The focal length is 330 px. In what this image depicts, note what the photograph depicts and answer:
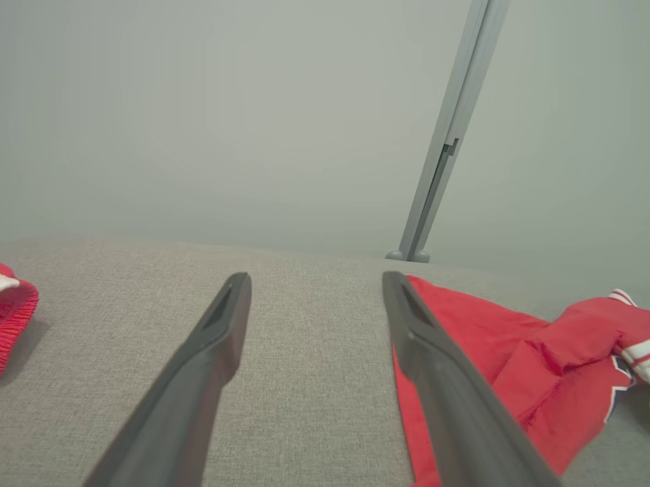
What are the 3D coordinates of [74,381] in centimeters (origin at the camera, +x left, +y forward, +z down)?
(16.5, 20.9, 9.1)

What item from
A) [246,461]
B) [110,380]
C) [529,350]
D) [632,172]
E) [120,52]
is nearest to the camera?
[246,461]

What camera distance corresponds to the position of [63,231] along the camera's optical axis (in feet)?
2.149

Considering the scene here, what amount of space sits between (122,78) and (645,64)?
983mm

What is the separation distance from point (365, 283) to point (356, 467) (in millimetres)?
216

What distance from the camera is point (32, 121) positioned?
1.839ft

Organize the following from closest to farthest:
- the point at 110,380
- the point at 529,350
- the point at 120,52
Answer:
the point at 110,380 < the point at 529,350 < the point at 120,52

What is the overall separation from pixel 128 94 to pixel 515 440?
0.689 meters

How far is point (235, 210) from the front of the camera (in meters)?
0.683

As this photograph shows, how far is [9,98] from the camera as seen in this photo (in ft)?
1.772

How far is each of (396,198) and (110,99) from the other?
0.559m

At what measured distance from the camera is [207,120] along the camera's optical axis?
1.970ft

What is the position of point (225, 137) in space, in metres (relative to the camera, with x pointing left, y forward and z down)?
(0.182, 0.617, -0.195)

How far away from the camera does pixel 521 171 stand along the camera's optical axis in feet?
2.383

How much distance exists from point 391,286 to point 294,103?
58.0cm

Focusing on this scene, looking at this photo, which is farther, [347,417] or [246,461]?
[347,417]

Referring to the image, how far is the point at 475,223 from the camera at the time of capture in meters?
0.774

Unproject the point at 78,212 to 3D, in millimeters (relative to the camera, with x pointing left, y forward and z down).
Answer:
(482, 641, -62)

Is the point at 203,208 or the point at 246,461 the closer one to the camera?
the point at 246,461

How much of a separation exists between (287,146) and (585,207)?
2.328ft

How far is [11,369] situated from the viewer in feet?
0.686

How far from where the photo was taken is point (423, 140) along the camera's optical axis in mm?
666

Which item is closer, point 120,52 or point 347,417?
point 347,417
